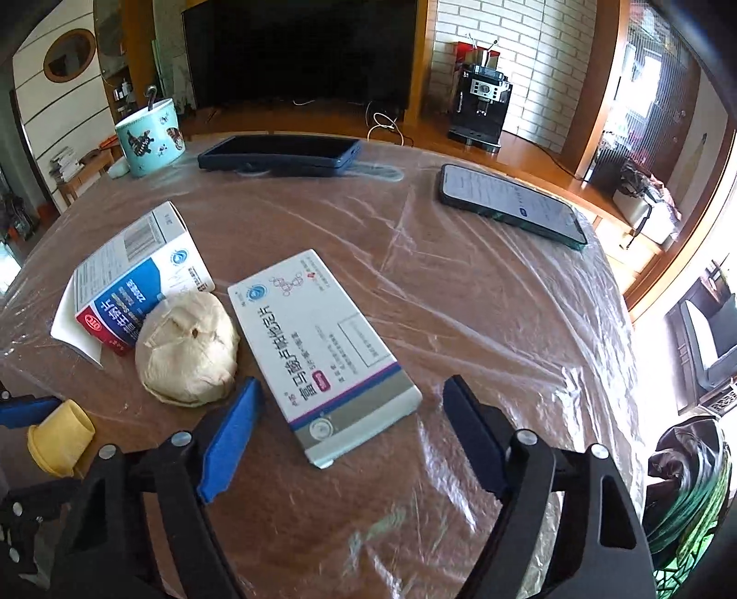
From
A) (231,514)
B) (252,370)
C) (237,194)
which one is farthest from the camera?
(237,194)

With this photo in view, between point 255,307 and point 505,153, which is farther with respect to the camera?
point 505,153

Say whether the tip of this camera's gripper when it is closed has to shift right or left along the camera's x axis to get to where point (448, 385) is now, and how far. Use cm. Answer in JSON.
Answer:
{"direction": "right", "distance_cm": 3.7}

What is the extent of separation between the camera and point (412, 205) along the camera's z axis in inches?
7.86

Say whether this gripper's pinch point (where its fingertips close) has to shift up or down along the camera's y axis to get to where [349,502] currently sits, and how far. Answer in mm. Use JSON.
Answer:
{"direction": "down", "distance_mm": 40}

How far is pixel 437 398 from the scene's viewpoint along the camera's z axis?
0.394 feet

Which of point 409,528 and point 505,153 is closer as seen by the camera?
point 409,528

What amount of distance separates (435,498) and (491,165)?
1145mm

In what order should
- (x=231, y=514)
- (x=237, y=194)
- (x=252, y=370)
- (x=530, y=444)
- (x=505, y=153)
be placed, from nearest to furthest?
(x=530, y=444), (x=231, y=514), (x=252, y=370), (x=237, y=194), (x=505, y=153)

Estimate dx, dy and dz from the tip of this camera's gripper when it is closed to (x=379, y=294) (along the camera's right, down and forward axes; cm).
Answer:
(1.2, -4.5, 2.3)

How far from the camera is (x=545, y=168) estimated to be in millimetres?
933

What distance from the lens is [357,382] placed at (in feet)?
0.351

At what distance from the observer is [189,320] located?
107 millimetres

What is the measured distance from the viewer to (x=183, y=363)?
0.098 meters

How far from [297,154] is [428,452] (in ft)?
0.774

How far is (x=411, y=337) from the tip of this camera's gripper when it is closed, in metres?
0.036

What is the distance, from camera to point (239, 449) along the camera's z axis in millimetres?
87

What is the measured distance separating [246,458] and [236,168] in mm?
245

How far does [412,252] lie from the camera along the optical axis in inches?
6.75

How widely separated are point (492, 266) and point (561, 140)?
1.632 metres

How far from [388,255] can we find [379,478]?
123mm

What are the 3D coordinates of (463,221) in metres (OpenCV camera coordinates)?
(0.081, -0.065, 0.192)

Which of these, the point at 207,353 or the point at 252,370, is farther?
the point at 252,370

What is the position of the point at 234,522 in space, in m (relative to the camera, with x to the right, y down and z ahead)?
(-0.050, 0.088, 0.085)

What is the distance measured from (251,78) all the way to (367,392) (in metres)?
1.635

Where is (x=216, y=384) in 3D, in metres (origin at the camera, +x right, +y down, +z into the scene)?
(-0.058, 0.031, 0.106)

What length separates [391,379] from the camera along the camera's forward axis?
0.353ft
